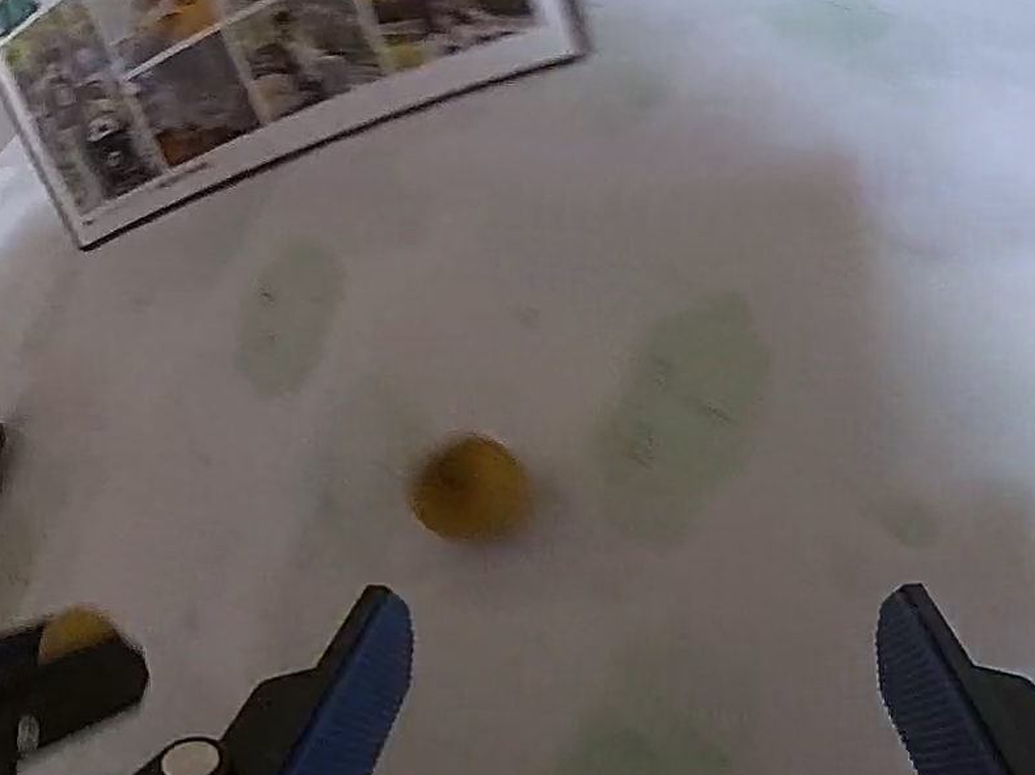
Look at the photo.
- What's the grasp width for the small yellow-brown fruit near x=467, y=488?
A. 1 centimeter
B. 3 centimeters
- B.
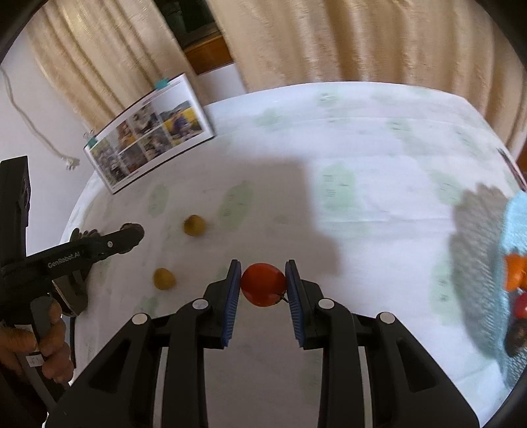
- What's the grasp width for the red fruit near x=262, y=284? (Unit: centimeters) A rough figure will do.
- 3 centimeters
